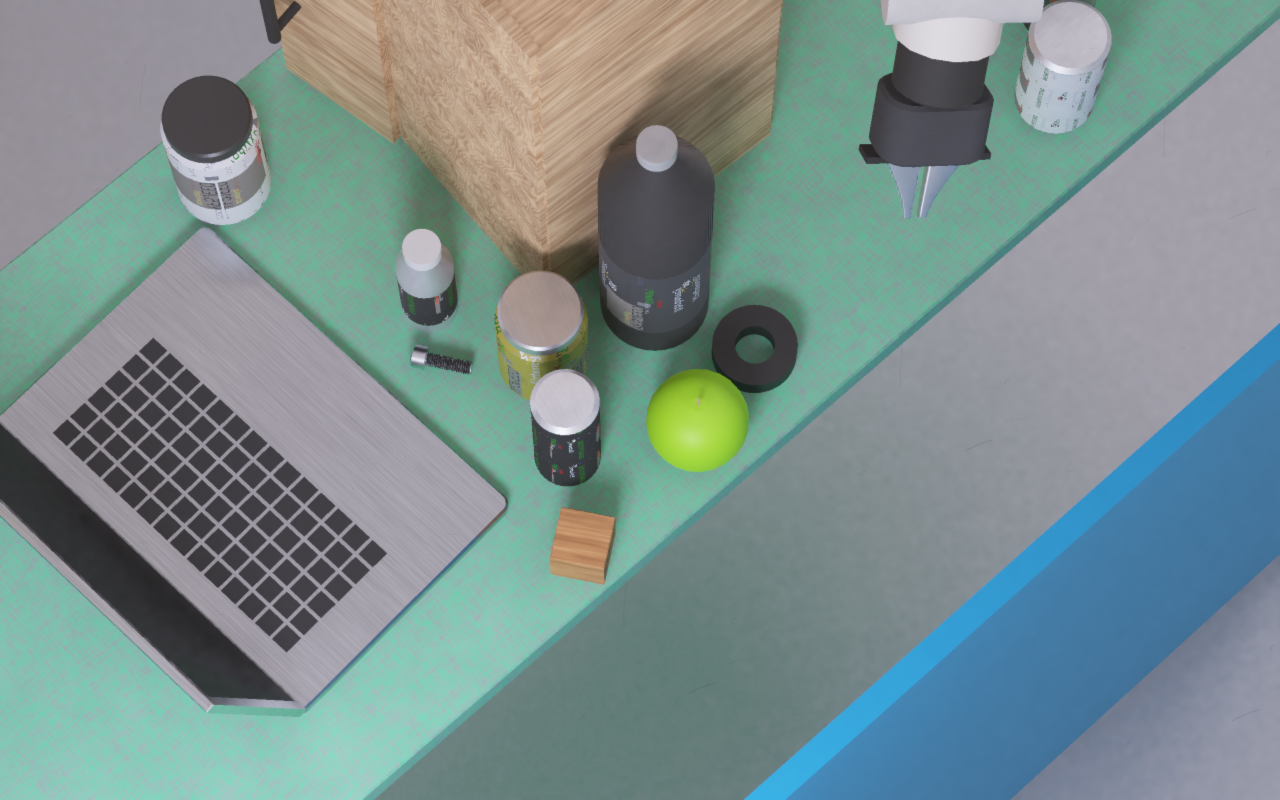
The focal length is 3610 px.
**Question:** Camera distance of the jar at x=215, y=150 in cm? Roughly is fine. Don't use digits.
**Answer:** two hundred eighty-one centimetres

**Question:** Find the depth of the can at x=566, y=427. Answer in cm. Roughly is fine. Don't use digits.
**Answer:** two hundred seventy-three centimetres

**Question:** The bolt at x=438, y=361 — depth in cm? Roughly is fine. Don't use digits.
**Answer:** two hundred eighty-eight centimetres

**Question:** Depth check: is the surface at x=593, y=727 in front of the surface at x=1074, y=553 from the camera's point of view?
**Answer:** no

